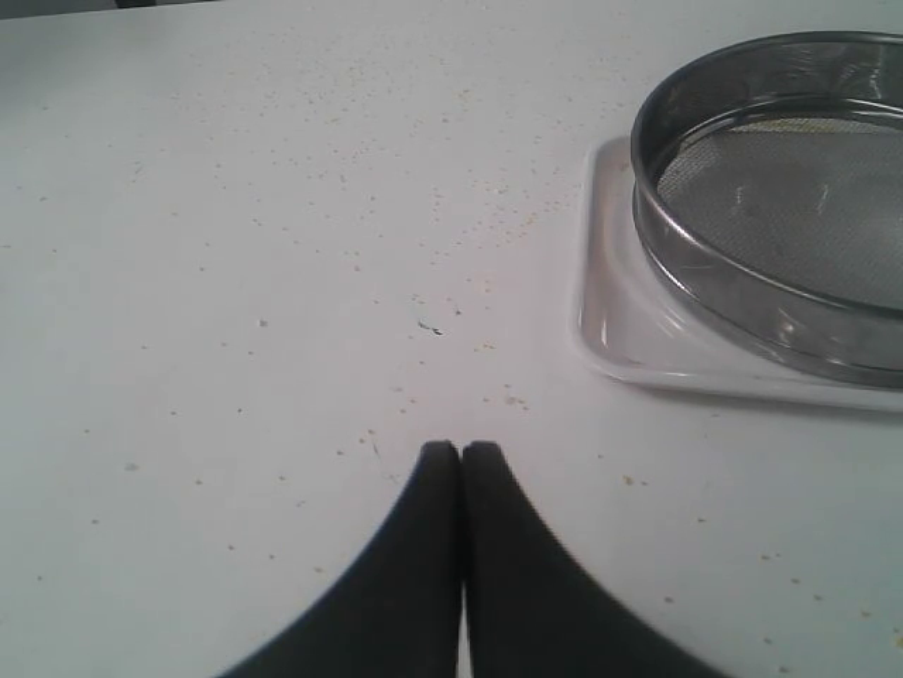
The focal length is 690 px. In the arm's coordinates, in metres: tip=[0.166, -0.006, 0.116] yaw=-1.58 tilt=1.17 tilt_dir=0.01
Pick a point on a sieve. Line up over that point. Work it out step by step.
Sieve: pixel (766, 147)
Where the gripper would land: below the picture
Gap right in the picture ~ 0.173 m
Gap up in the picture ~ 0.287 m
Picture right, in the arm's axes = (cos(yaw), sin(yaw)) = (cos(-1.58), sin(-1.58)) = (-0.009, -1.000)
Picture up, in the arm's axes = (-sin(yaw), cos(yaw)) = (1.000, -0.009)
Move = gap right * picture right + gap up * picture up = 0.173 * (-0.009, -1.000) + 0.287 * (1.000, -0.009) = (0.285, -0.176) m
Target = tip + move = (0.166, -0.006) + (0.285, -0.176) = (0.451, -0.182) m
Distance to move = sqrt(0.285**2 + (-0.176)**2) = 0.335 m
Lined up before moving (within 0.02 m)? 0.335 >= 0.02, so no
